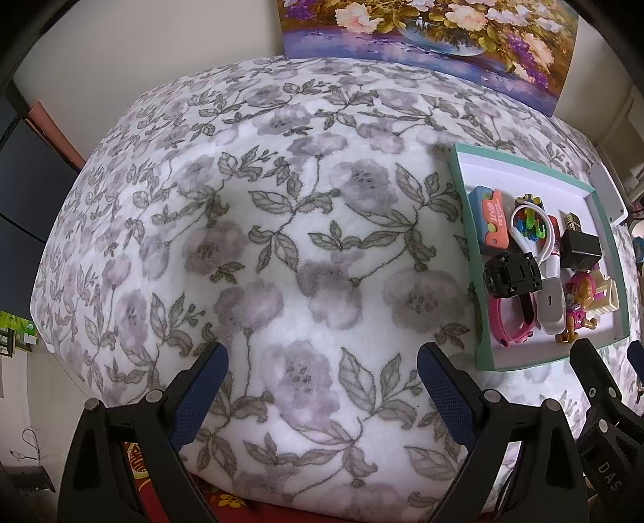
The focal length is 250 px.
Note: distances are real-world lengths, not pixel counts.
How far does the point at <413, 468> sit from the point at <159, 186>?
approx. 0.428m
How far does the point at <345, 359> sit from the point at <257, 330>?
approx. 0.077m
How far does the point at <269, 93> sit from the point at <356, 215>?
approx. 0.279m
